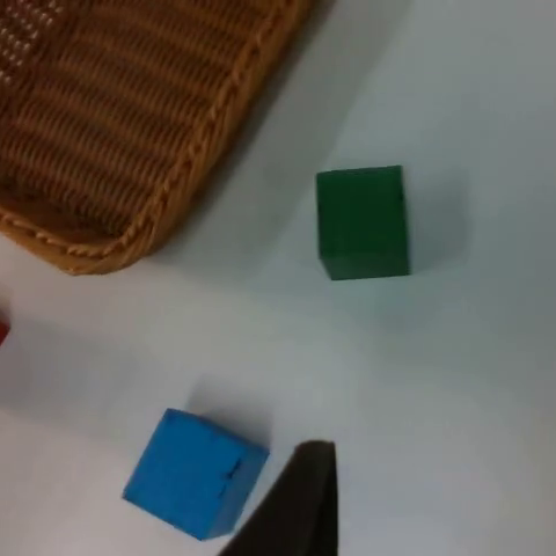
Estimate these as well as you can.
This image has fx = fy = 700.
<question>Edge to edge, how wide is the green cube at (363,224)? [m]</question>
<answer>0.049</answer>
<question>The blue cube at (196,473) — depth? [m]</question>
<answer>0.356</answer>
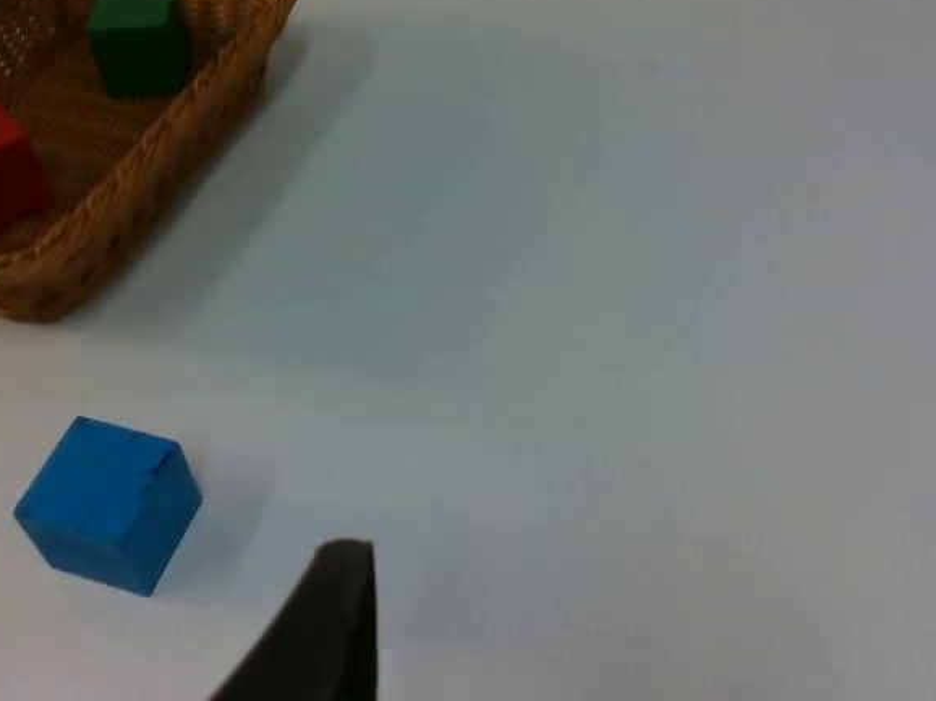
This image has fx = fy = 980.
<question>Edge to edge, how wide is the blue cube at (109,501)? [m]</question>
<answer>0.067</answer>
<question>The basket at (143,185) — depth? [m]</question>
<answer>0.509</answer>
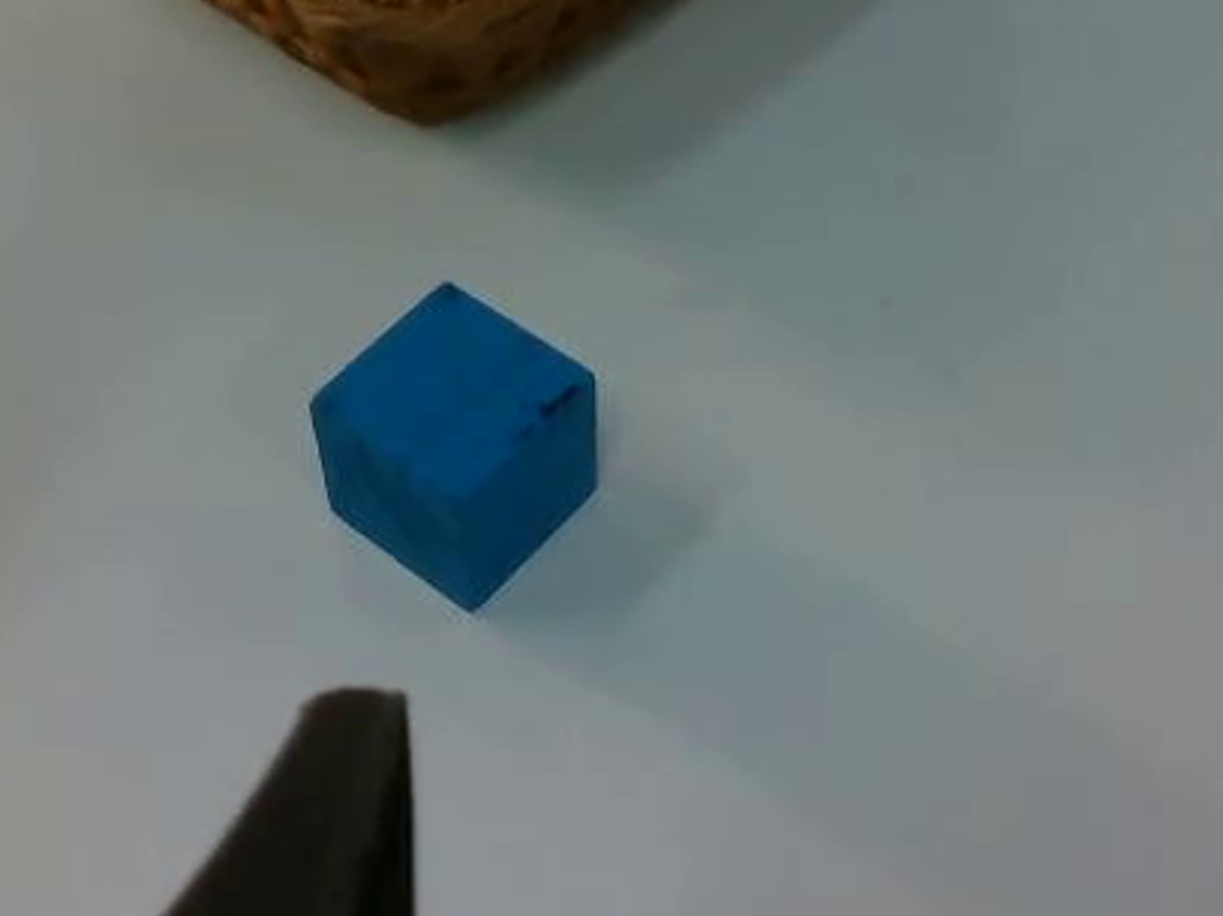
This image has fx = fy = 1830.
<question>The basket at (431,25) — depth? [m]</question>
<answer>0.493</answer>
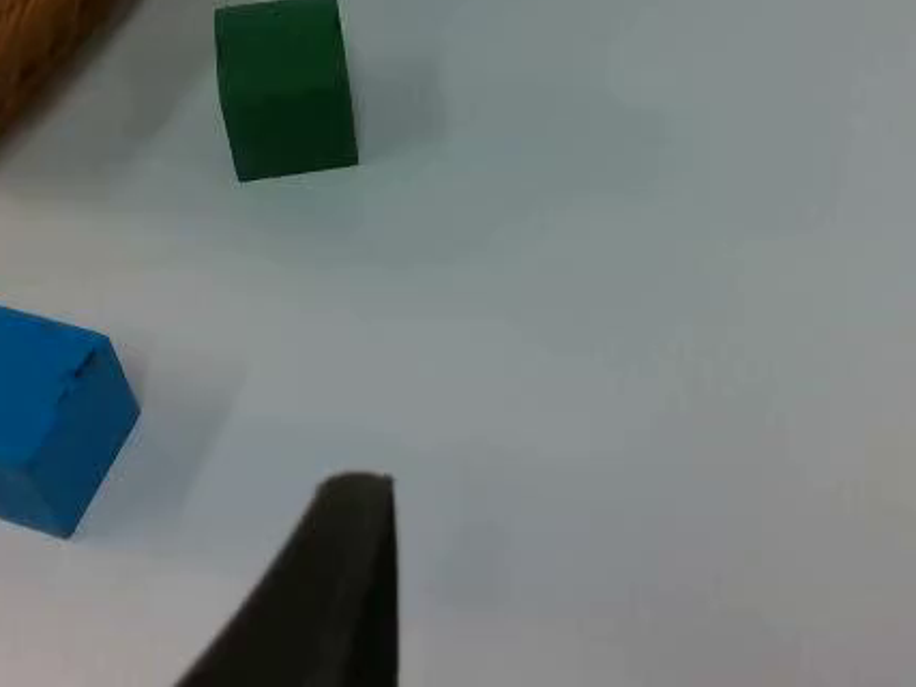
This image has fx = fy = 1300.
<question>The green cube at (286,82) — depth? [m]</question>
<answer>0.483</answer>
